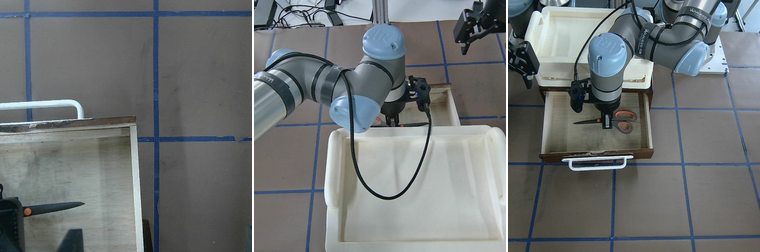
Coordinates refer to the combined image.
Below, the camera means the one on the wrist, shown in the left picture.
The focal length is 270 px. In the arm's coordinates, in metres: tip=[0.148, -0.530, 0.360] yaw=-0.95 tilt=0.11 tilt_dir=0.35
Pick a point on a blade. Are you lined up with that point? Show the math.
Blade: pixel (55, 207)
Where the gripper would land: (145, 165)
Gap right in the picture ≈ -0.134 m
Gap up in the picture ≈ -0.043 m
Picture right, in the arm's axes = (cos(yaw), sin(yaw)) = (cos(-0.95), sin(-0.95)) = (0.582, -0.813)
Picture up, in the arm's axes = (-sin(yaw), cos(yaw)) = (0.813, 0.582)
Move = gap right * picture right + gap up * picture up = -0.134 * (0.582, -0.813) + (-0.043) * (0.813, 0.582) = (-0.113, 0.084) m
Target = tip + move = (0.148, -0.530) + (-0.113, 0.084) = (0.035, -0.446) m
Length of the move = sqrt((-0.113)^2 + 0.084^2) = 0.141 m
Lined up (within 0.02 m)? 0.141 >= 0.02, so no
